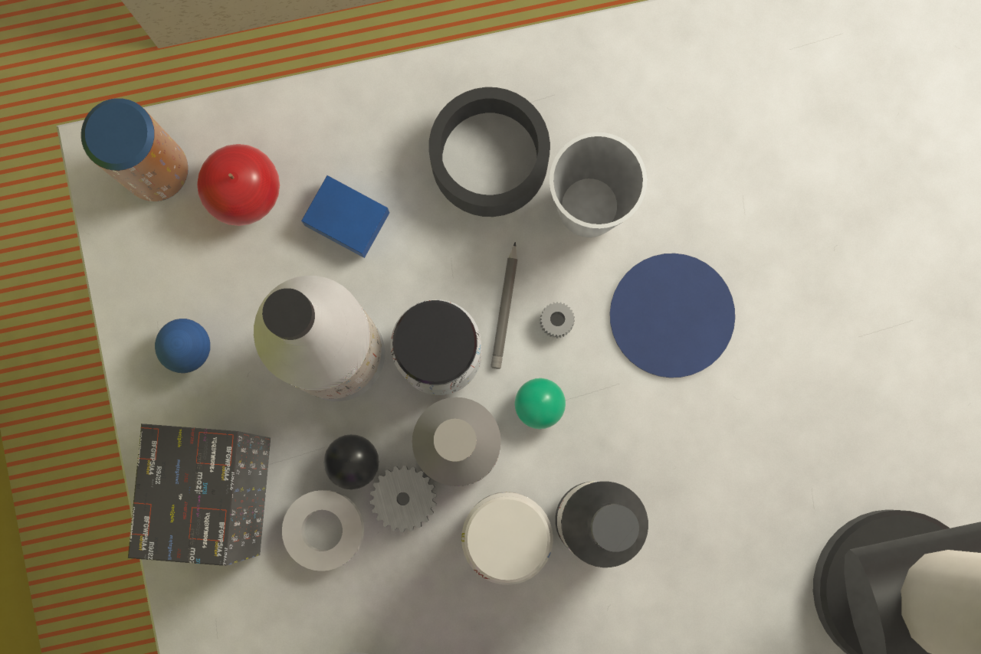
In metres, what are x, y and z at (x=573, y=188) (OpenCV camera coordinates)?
(0.066, -0.111, 1.255)

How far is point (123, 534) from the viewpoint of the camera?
1893 millimetres

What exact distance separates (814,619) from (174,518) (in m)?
0.502

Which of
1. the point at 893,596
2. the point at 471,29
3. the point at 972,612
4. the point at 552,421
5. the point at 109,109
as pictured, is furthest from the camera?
the point at 471,29

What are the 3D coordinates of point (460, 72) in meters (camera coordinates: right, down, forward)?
(-0.024, -0.206, 1.268)

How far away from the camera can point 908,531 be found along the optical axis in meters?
1.196

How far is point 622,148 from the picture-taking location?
3.801ft

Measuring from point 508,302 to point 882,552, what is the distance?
34.9 centimetres

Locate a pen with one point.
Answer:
[504, 309]

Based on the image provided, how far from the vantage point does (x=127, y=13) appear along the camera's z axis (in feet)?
6.420

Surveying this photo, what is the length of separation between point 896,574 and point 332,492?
42.8cm

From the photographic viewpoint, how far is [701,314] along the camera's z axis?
1.244 meters

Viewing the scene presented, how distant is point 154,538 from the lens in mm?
1074

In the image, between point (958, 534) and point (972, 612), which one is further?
point (958, 534)

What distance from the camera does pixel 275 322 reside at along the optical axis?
946 millimetres

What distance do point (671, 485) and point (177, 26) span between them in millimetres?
964

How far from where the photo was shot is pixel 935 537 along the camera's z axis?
1.093 metres

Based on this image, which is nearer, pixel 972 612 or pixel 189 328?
pixel 972 612

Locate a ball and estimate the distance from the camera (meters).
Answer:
(351,462), 1.195 meters
